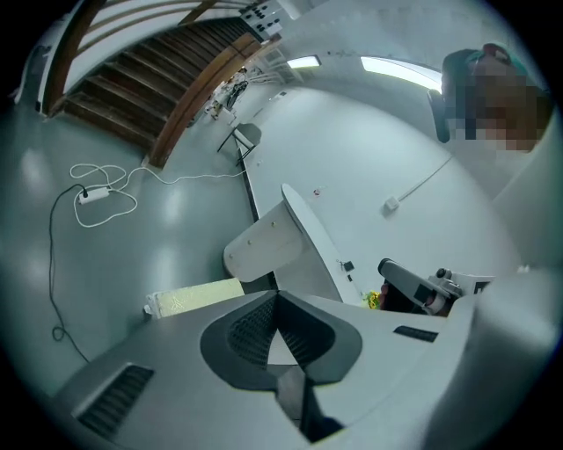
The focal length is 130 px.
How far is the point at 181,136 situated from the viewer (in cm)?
147.8

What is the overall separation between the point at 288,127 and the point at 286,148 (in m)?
0.595

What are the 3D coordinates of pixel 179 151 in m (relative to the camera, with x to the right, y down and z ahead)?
(-1.280, -0.923, 1.302)

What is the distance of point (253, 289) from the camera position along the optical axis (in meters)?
1.102

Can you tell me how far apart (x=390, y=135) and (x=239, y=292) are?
6.086 ft

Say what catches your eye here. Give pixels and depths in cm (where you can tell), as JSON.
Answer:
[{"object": "worktop", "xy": [312, 233]}, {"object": "stool", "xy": [194, 297], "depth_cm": 37.7}]

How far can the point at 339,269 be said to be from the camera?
2.489 ft

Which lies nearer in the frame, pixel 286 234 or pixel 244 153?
pixel 286 234

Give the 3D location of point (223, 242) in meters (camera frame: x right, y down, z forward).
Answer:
(-0.543, 0.166, 1.202)

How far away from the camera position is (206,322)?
0.175ft

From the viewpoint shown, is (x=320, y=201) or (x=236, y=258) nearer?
(x=236, y=258)

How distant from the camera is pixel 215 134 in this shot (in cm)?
252.9

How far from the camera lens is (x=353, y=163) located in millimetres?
1182

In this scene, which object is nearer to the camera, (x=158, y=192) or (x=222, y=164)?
(x=158, y=192)

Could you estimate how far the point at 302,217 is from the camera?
0.724 metres

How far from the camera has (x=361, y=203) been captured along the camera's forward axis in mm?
1042

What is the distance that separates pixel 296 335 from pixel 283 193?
685mm

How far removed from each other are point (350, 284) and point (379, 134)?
151.3 centimetres
